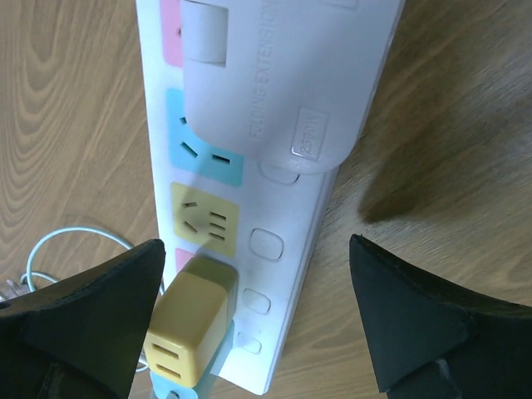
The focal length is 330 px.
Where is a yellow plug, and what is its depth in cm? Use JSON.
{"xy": [194, 311], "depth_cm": 13.7}
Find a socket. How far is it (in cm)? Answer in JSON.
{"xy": [205, 219], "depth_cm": 14.2}
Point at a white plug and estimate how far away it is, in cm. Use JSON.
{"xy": [283, 74], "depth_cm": 9.0}
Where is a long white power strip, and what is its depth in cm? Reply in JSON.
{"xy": [229, 207], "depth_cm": 13.2}
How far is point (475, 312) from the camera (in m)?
0.063
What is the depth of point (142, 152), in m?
0.192
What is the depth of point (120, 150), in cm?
19.8
